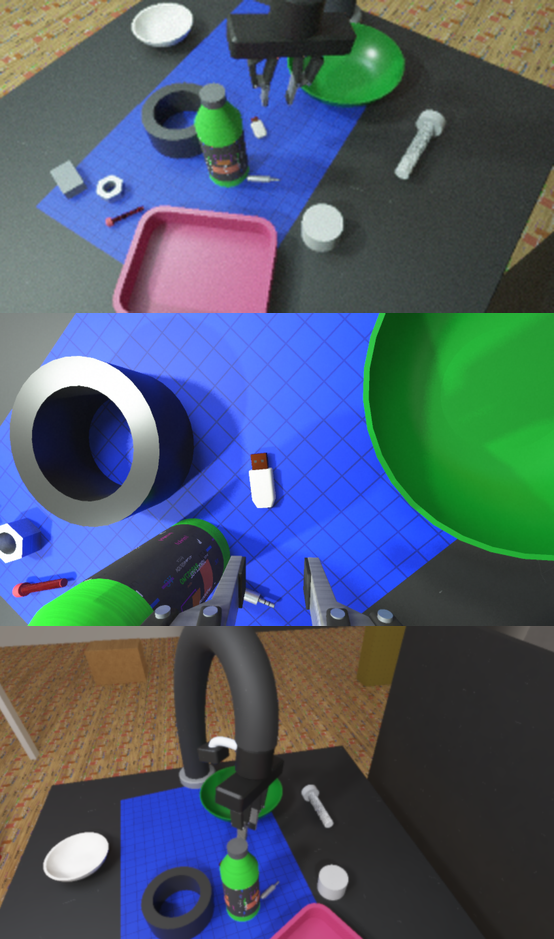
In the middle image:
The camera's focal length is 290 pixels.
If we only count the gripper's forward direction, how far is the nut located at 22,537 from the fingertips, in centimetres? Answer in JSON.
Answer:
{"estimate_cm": 10.8}
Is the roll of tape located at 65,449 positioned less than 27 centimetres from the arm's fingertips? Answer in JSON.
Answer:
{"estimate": true}
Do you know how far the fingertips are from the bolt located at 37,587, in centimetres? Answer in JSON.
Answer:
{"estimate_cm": 25.6}
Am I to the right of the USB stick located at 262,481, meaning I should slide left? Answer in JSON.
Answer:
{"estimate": true}
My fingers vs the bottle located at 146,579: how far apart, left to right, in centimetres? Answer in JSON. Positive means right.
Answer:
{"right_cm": -6.6}
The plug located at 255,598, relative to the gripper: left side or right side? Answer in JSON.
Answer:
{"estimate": "left"}
